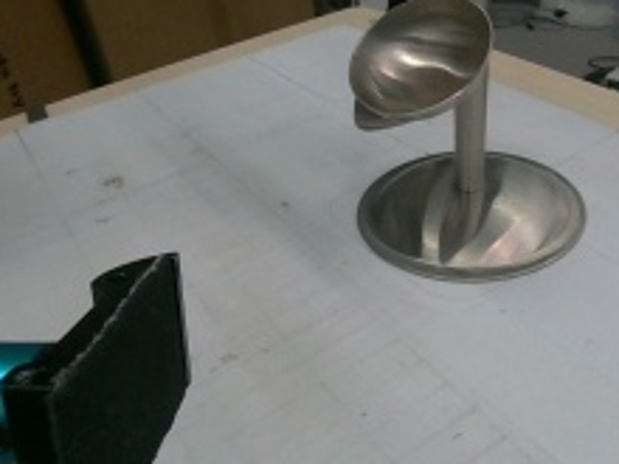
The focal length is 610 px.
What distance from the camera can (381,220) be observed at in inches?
15.49

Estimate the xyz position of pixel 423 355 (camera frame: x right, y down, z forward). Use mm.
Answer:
(58, 63, 306)

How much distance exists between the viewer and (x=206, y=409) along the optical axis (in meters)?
0.30

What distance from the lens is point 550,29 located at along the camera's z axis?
2.30m

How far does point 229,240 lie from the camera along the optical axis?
41.4cm

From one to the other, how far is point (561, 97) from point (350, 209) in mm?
242

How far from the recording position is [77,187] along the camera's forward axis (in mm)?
507

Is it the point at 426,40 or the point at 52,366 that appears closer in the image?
the point at 52,366

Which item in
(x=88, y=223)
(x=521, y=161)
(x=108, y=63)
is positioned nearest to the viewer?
(x=521, y=161)

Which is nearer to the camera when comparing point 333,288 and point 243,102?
point 333,288

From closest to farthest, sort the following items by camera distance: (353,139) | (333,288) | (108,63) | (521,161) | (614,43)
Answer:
1. (333,288)
2. (521,161)
3. (353,139)
4. (108,63)
5. (614,43)

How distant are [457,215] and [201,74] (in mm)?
390

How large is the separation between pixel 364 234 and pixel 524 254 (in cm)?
10.0

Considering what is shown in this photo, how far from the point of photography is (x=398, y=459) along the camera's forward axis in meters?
0.26

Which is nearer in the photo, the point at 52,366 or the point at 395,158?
the point at 52,366

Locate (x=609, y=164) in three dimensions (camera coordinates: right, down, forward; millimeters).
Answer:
(212, -48, 421)

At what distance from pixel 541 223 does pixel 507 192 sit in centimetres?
3.3

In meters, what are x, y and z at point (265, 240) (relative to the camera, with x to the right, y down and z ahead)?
(-0.028, 0.006, 0.408)

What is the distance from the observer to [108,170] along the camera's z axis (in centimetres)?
52.3

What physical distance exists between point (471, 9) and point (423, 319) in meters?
0.16

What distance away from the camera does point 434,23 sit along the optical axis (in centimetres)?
29.6

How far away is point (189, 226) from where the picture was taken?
17.18 inches

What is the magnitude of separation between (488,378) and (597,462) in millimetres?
62
